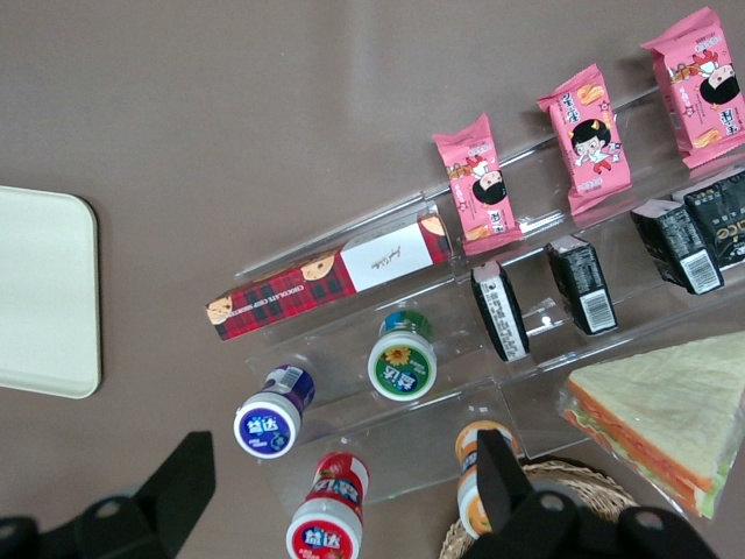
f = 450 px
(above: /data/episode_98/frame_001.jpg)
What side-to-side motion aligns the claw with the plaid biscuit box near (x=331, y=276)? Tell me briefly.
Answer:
About 34 mm left, I think.
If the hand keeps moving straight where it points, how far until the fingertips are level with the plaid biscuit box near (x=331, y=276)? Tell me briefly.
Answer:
About 256 mm, forward only.
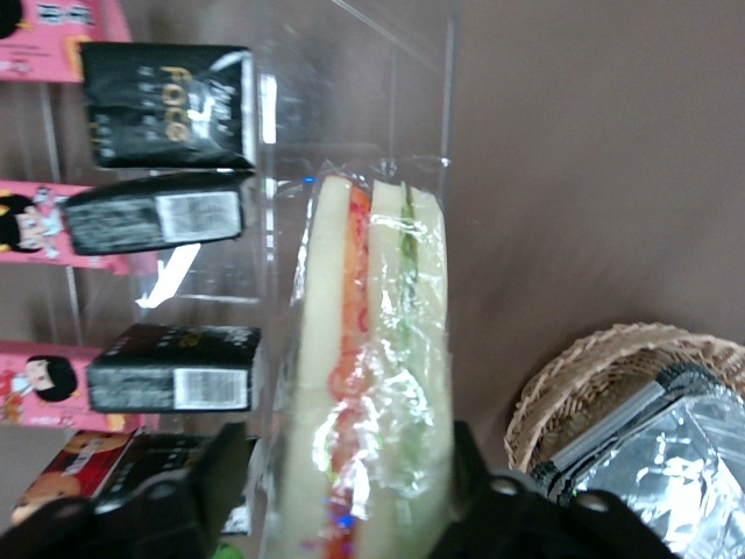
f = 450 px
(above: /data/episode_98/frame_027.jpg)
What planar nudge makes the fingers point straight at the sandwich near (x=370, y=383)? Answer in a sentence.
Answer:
Shift 8 mm right and 27 mm up.
